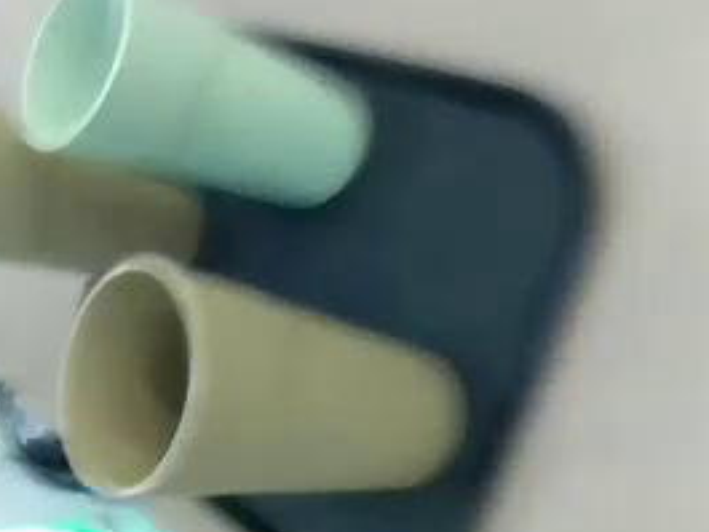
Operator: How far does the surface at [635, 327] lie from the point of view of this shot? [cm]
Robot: 38.3 cm
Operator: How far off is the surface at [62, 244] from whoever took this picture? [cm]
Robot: 51.9 cm
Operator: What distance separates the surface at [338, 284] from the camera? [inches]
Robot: 19.5 in
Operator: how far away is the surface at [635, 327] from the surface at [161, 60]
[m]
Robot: 0.224 m
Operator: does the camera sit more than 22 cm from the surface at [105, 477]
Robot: yep
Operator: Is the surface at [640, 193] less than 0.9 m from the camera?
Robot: yep
